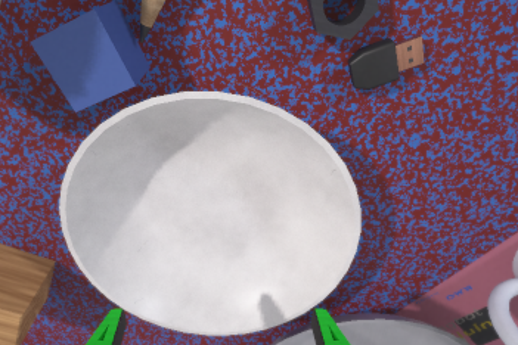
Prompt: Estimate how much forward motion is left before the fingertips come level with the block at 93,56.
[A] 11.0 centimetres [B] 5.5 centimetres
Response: [B]

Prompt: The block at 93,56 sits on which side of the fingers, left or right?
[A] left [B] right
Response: [A]

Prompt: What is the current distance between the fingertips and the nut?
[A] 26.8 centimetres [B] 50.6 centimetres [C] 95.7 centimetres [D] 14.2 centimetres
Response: [D]

